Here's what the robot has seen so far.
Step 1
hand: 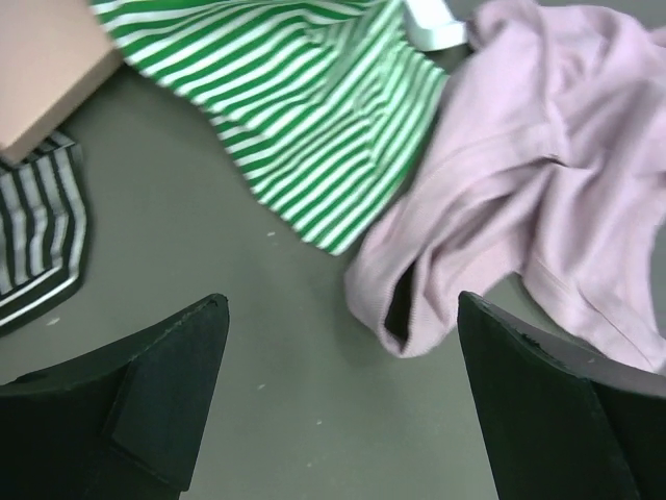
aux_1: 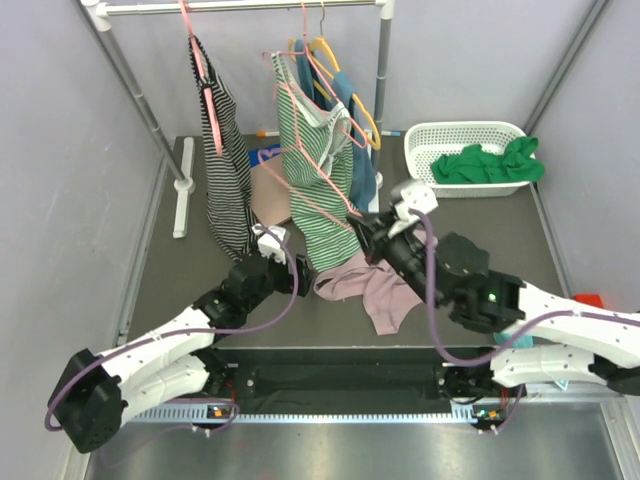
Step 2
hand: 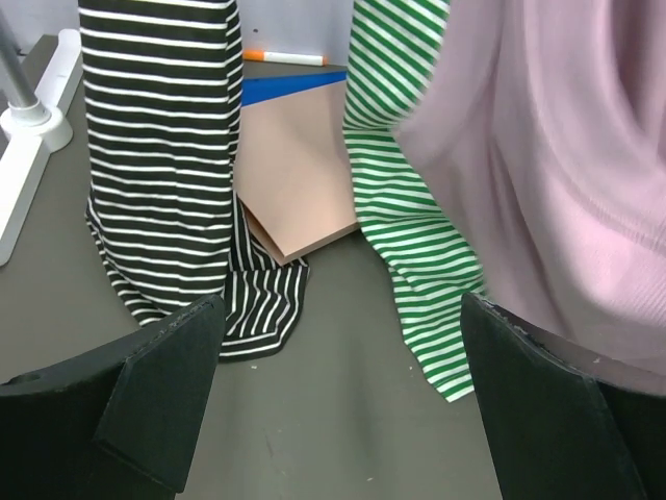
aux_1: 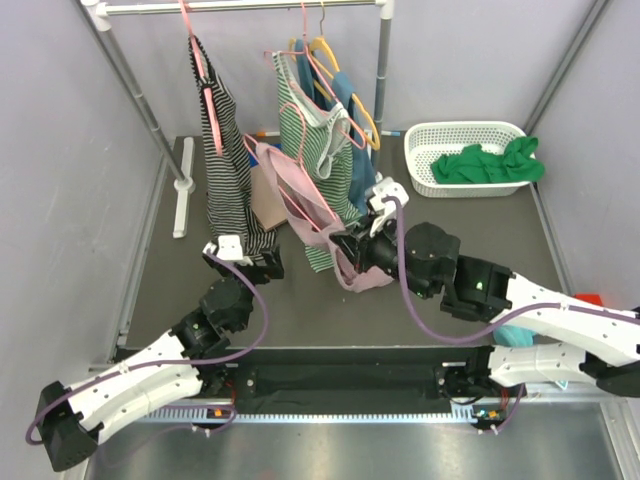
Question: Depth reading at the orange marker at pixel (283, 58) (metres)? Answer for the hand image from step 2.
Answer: 0.598

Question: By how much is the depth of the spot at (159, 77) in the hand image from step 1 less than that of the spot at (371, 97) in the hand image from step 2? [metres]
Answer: 0.121

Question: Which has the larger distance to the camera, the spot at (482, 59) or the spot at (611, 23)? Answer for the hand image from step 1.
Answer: spot at (611, 23)

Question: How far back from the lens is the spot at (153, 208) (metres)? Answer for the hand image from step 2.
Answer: 0.264

